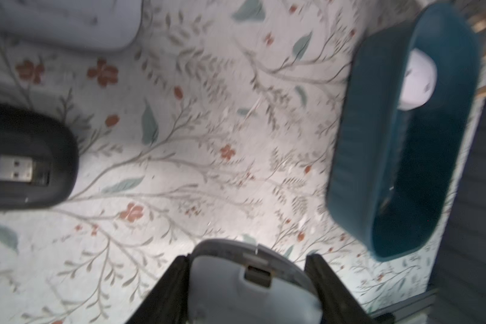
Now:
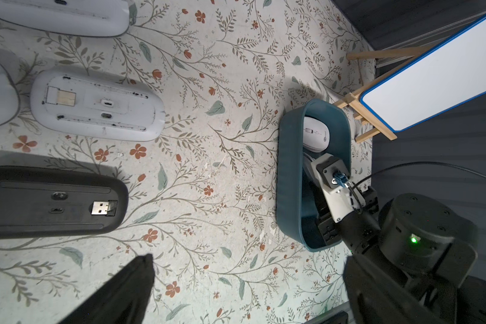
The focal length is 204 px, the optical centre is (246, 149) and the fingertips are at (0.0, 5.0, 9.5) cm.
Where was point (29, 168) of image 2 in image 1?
out of view
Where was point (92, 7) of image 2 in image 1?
out of view
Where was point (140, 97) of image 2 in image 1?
out of view
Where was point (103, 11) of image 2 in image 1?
out of view
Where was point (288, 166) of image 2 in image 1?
[362, 127]
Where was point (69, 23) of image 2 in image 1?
out of view
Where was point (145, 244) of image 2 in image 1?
[124, 224]
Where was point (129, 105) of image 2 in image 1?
out of view
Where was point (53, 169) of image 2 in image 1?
out of view
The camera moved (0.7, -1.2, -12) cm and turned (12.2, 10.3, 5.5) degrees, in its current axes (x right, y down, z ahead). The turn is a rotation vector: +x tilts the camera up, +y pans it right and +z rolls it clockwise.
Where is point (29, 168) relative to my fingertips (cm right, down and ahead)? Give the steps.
Same point in image 1: out of view, so can't triangulate
Depth ≈ 17.3 cm
Right of the camera = (x - centre x) * depth / focal length = (29 - 246) * 17.3 / 204 = -18.4 cm
Down from the camera = (y - centre y) * depth / focal length = (168 - 149) * 17.3 / 204 = 1.6 cm
Offset = (right, down, depth) - fingertips = (-18.4, 1.6, 17.3) - (0.0, 5.0, 9.5) = (-18.4, -3.4, 7.8) cm
Between the fingers? no
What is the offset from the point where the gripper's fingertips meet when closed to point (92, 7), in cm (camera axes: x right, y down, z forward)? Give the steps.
Same point in image 1: out of view, so can't triangulate
Depth ≈ 19.7 cm
Right of the camera ≈ -14.9 cm
Down from the camera ≈ -12.9 cm
Offset = (right, down, depth) - fingertips = (-14.9, -12.9, 19.7) - (0.0, 5.0, 9.5) = (-14.9, -17.9, 10.2) cm
Between the fingers? no
